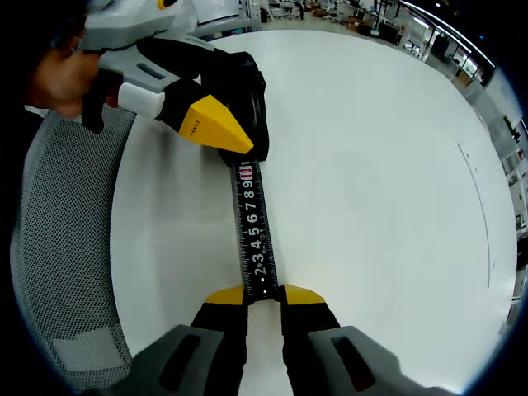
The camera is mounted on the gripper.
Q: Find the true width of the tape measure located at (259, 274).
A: 0.9 in, roughly.
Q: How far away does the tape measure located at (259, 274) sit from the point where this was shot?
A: Somewhere near 4.5 in.
